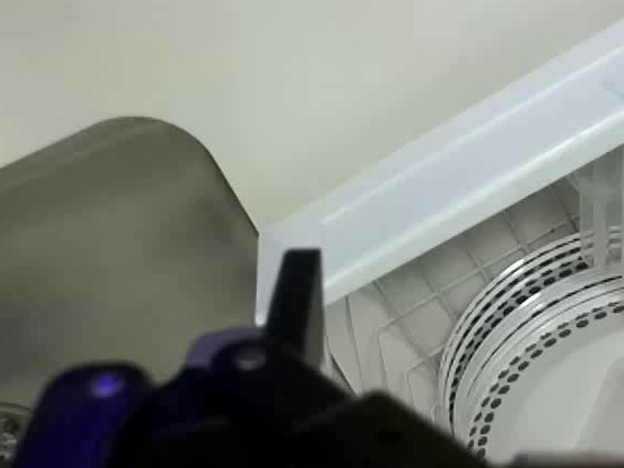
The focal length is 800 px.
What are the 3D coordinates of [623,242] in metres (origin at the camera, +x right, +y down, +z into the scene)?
(0.265, 0.007, 0.663)

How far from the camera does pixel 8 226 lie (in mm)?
691

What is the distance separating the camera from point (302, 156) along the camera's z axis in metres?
0.663

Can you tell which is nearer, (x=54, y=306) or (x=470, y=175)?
(x=470, y=175)

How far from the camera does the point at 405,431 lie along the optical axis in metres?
0.092

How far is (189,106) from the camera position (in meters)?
0.631

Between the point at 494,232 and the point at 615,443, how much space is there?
0.810ft

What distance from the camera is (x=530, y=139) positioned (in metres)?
0.539

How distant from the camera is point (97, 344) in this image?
0.756 meters

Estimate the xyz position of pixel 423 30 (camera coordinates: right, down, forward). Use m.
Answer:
(0.087, -0.160, 0.616)

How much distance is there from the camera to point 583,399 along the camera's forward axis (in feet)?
2.478

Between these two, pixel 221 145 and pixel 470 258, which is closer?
pixel 221 145

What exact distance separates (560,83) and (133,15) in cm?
31.7

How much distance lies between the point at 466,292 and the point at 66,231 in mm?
367

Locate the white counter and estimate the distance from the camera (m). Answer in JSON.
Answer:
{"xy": [336, 13], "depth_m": 0.605}

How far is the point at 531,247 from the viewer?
29.53 inches

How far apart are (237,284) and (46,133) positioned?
21.3cm
